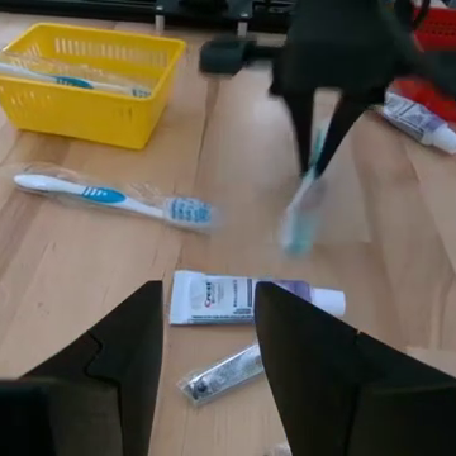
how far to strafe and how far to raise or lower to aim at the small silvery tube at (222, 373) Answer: 0.6 in to the right, 3.5 in down
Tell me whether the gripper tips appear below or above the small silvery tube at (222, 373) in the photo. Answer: above
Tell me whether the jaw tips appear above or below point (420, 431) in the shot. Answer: above
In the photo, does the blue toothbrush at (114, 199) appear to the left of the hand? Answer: yes
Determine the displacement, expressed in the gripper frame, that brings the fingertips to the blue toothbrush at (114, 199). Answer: 2.1 in to the left, 1.0 in down, 7.6 in forward
